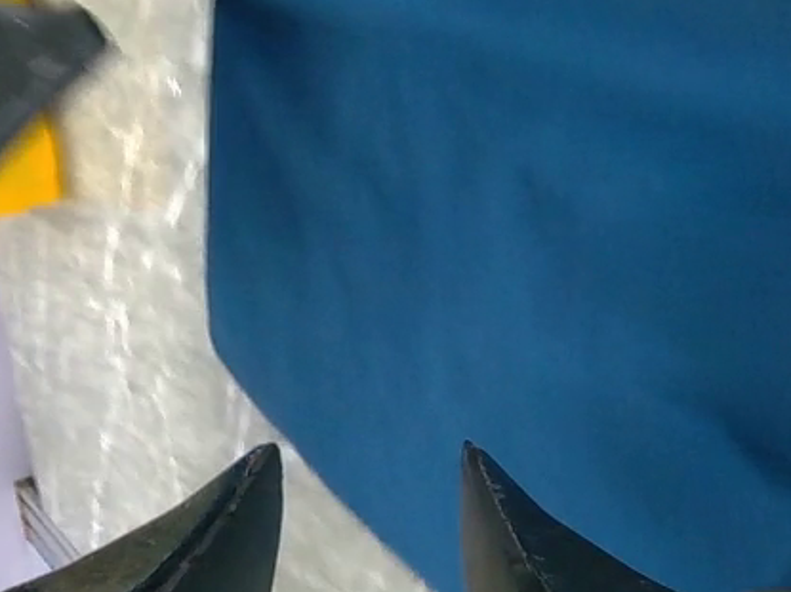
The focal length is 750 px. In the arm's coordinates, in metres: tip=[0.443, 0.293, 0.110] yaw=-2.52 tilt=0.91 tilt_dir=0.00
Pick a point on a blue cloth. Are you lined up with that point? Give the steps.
Blue cloth: pixel (628, 221)
Where the gripper would land if lowered straight down: (562, 373)
Error right in the image ≈ 0.013 m
Error up in the image ≈ 0.040 m
Image right, in the arm's axes = (cos(yaw), sin(yaw)) = (cos(-2.52), sin(-2.52)) = (-0.813, -0.582)
Image up, in the arm's axes = (-sin(yaw), cos(yaw)) = (0.582, -0.813)
Move = error right × image right + error up × image up = 0.013 × (-0.813, -0.582) + 0.040 × (0.582, -0.813) = (0.013, -0.040) m
Target = tip + move = (0.443, 0.293) + (0.013, -0.040) = (0.456, 0.253) m
Length of the move = √(0.013² + (-0.040)²) = 0.042 m
Lined up (within 0.02 m)? 0.042 ≥ 0.02, so no
